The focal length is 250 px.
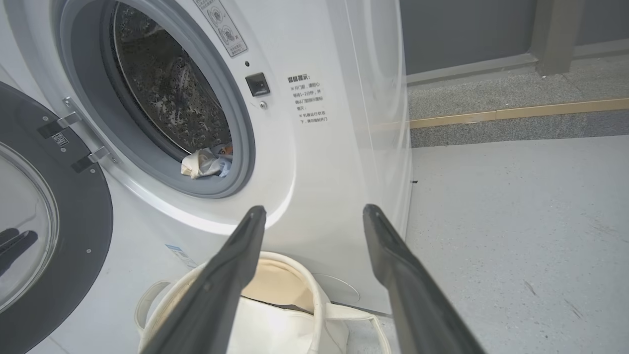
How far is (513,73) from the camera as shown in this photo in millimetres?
901

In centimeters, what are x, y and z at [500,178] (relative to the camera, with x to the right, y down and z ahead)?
(52.7, 0.5, 68.7)

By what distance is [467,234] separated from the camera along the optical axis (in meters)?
0.583

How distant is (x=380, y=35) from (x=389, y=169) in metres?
0.199

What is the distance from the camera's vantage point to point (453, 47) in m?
0.942

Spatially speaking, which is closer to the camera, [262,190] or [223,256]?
[223,256]

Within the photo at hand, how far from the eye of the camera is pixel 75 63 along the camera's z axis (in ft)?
1.153

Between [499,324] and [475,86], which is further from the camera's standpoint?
[475,86]

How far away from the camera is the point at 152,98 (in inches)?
20.43

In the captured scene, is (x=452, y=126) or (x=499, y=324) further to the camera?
(x=452, y=126)

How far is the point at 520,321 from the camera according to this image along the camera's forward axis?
0.417 m

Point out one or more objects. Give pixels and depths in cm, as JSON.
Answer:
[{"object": "door", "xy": [53, 237], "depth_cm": 39.1}, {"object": "yellow strip", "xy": [519, 113], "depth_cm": 74.3}]

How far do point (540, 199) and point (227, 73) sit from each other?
0.758 meters

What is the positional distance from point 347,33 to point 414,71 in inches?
37.51

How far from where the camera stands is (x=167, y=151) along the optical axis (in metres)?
0.506

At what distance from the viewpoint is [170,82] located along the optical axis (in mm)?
599

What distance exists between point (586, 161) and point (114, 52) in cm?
113.0

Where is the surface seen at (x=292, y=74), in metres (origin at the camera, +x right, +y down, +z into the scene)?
(-0.020, -0.093, 0.224)
